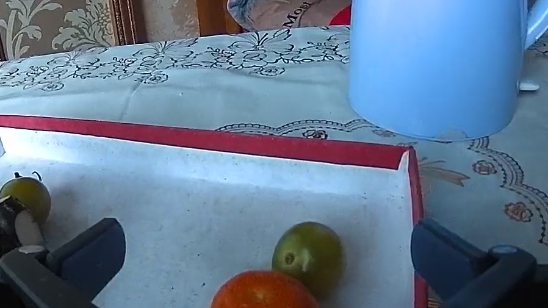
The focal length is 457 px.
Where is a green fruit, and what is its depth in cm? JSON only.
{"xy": [308, 258], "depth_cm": 18.6}
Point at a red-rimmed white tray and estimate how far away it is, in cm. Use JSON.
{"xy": [197, 134], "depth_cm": 28.5}
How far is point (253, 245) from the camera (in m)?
0.232
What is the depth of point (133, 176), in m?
0.295
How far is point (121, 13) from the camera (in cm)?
104.0
